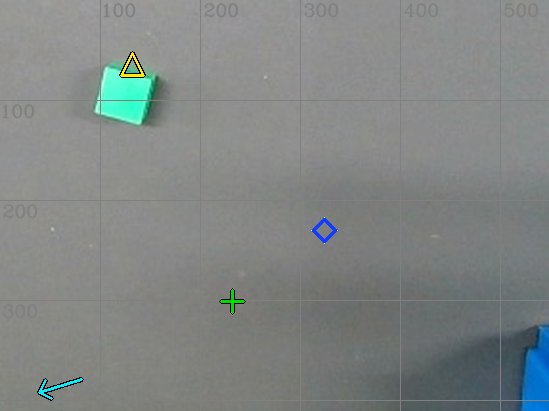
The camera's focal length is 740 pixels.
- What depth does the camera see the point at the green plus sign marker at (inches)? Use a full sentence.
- Judging by eye, the point at the green plus sign marker is 24.2 inches from the camera.
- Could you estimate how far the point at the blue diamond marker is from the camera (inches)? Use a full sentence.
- The depth at the point at the blue diamond marker is 23.7 inches.
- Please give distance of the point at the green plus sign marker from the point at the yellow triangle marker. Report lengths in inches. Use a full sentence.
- The straight-line distance between the point at the green plus sign marker and the point at the yellow triangle marker is 8.2 inches.
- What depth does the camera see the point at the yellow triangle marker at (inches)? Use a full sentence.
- Seen from the camera, the point at the yellow triangle marker lies at a depth of 22.0 inches.
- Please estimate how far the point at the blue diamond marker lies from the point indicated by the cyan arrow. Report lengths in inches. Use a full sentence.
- The segment joining the point at the blue diamond marker and the point indicated by the cyan arrow has a length of 11.1 inches.
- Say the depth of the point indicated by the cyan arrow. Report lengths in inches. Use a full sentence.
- In this image, the depth of the point indicated by the cyan arrow is roughly 24.7 inches.
